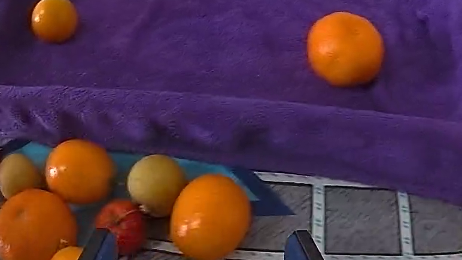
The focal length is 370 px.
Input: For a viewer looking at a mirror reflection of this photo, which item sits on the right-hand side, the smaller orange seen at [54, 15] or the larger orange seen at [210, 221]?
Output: The smaller orange.
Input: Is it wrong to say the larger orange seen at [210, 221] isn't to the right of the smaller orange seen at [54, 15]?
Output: Yes.
